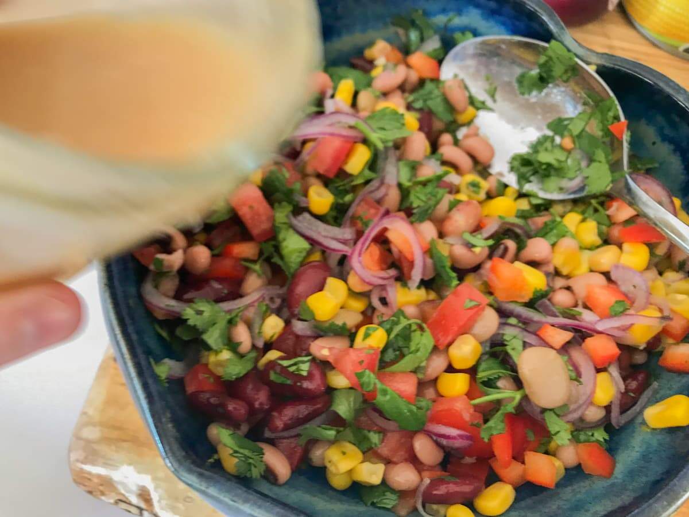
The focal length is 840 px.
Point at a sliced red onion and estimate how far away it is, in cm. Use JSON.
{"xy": [300, 427], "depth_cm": 24.2}
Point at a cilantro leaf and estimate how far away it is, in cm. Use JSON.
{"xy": [243, 454], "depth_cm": 23.1}
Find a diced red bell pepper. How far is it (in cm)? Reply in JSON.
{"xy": [456, 314], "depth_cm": 25.5}
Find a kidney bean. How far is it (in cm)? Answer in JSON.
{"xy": [297, 413], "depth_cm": 24.0}
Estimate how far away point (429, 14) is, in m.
0.31
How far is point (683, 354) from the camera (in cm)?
25.1
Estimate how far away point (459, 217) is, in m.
0.28
